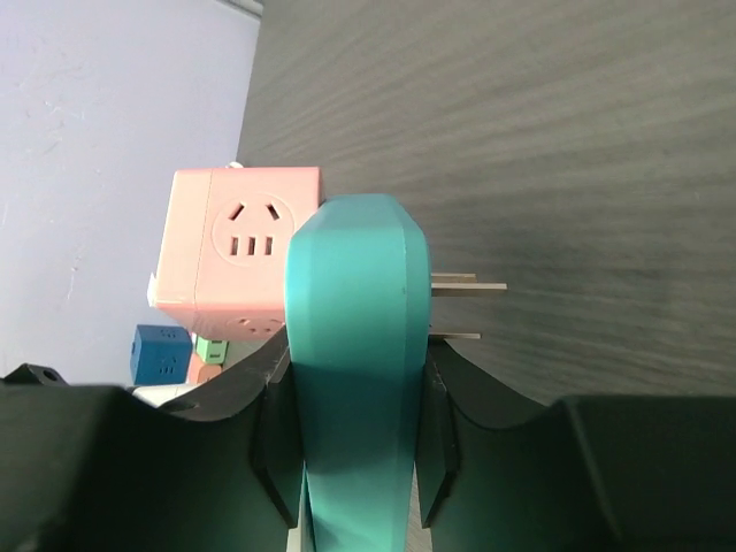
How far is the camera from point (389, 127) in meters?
0.307

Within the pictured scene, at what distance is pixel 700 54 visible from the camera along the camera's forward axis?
0.492ft

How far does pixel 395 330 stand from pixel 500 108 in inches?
6.74

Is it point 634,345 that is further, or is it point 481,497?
point 634,345

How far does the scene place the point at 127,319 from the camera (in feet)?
2.051

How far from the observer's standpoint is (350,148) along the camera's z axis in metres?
0.349

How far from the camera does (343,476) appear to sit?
0.111 m

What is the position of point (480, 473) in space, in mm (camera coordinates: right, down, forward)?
(14, 25, 57)

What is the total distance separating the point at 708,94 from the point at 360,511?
168 millimetres

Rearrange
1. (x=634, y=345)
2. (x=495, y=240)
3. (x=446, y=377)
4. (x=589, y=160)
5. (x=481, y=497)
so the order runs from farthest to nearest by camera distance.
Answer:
1. (x=495, y=240)
2. (x=589, y=160)
3. (x=634, y=345)
4. (x=446, y=377)
5. (x=481, y=497)

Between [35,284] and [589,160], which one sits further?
[35,284]

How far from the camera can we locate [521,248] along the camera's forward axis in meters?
0.200

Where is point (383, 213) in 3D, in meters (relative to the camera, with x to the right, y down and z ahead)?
(0.004, -0.016, 0.114)

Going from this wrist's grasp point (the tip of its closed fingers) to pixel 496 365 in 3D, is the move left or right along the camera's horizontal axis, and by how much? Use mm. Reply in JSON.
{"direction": "right", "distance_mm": 60}

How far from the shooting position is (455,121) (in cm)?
25.0

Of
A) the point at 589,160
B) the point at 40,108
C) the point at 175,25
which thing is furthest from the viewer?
the point at 175,25

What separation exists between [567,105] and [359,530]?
18.0cm

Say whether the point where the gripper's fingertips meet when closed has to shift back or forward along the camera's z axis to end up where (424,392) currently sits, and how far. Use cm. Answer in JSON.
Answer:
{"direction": "back", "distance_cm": 4.7}

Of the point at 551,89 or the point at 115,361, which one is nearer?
the point at 551,89

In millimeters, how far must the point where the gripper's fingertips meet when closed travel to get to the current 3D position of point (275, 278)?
35

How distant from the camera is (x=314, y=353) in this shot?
0.095 m

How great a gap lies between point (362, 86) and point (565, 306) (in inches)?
9.69

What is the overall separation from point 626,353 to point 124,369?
652mm

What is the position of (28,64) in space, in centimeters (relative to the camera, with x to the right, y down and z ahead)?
(-41.3, -25.5, 54.0)

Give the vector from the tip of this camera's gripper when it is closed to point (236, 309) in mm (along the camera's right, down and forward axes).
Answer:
(-43, -6, 4)

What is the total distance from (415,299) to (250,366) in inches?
1.55

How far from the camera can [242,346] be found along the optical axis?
0.492 metres
